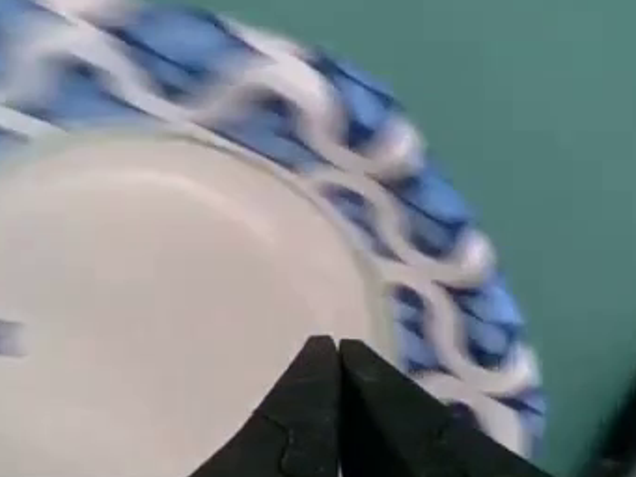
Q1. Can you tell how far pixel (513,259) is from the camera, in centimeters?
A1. 17.7 cm.

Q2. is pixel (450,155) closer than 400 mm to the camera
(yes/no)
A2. Yes.

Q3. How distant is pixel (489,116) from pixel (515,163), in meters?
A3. 0.015 m.

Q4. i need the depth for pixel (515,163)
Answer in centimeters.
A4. 17.2 cm.

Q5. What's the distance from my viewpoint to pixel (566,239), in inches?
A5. 7.0 in.

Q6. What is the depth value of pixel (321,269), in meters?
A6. 0.145 m.

